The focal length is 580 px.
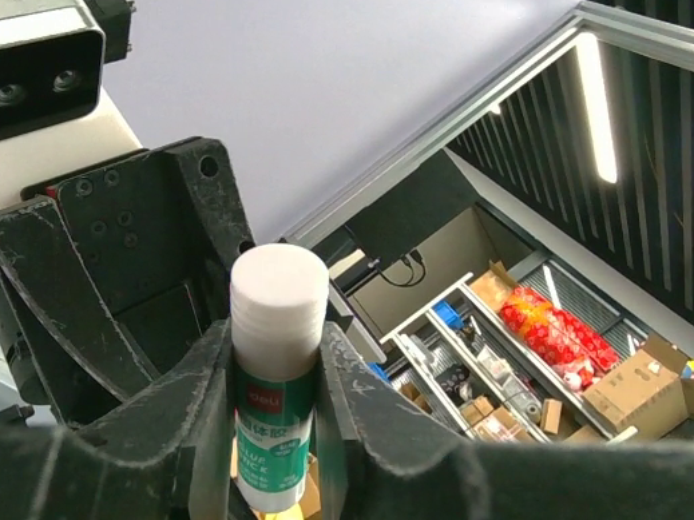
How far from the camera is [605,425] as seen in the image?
0.087 metres

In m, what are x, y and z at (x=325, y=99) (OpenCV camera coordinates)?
(-0.030, -0.209, 0.753)

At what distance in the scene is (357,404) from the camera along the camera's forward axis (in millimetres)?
93

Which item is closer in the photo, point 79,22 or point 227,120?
point 79,22

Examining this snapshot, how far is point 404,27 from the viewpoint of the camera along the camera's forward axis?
74.8 centimetres

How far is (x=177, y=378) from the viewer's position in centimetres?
9.9

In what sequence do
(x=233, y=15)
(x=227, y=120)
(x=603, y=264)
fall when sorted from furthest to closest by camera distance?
(x=603, y=264), (x=227, y=120), (x=233, y=15)

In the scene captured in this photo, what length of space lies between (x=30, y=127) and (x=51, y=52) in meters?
0.030

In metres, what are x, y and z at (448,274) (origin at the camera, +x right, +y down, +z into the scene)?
(0.844, 0.124, 5.012)

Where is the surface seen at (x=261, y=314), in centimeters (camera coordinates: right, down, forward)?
(-1.7, 1.1, 11.0)

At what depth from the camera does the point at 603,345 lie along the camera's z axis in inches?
154.50

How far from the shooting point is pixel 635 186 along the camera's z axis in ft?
11.963

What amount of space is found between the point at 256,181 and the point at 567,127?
3543 millimetres

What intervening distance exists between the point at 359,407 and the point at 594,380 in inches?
158.67

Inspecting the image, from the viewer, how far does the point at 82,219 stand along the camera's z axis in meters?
0.184

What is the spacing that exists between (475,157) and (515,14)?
4659 mm

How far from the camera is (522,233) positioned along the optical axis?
4939 millimetres

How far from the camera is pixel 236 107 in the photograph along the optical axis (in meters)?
0.697

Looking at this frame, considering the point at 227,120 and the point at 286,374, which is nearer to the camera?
the point at 286,374

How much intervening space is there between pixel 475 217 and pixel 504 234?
30.1 centimetres

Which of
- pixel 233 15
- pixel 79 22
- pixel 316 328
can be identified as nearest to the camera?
pixel 316 328

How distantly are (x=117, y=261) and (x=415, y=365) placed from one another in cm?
424.4

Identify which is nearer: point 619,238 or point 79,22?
point 79,22
